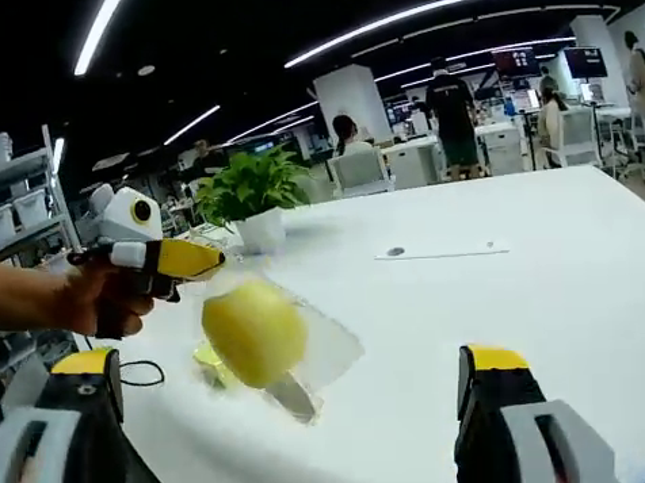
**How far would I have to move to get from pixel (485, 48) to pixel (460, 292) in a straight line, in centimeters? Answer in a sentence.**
The real-world distance between pixel (485, 48) and pixel (460, 292) is approximately 592 centimetres.

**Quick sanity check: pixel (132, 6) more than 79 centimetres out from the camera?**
yep

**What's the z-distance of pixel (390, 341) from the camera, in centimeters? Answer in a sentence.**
Judging by eye, pixel (390, 341) is 36 centimetres from the camera.

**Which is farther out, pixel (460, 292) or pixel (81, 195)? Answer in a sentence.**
Given pixel (460, 292) and pixel (81, 195), the farther one from the lens is pixel (81, 195).

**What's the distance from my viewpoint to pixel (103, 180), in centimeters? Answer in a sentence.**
From the viewpoint of this photo, pixel (103, 180) is 436 centimetres away.

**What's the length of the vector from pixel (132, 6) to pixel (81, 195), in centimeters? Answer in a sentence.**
The 3D distance between pixel (132, 6) and pixel (81, 195) comes to 419 centimetres.

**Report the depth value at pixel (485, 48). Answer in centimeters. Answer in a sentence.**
Pixel (485, 48) sits 388 centimetres from the camera.

